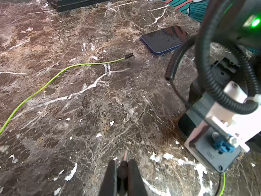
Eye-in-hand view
Query: What's the camera depth reading for the blue-edged phone at (x=163, y=40)? Answer in mm. Leave out the unit.
Result: 400
Query: i need the depth for the brown marble bench at (x=26, y=31)
Answer in mm. Leave out the unit.
Result: 316
Query: depth of the spot at pixel (x=52, y=104)
Answer in mm. Leave out the unit.
Result: 247
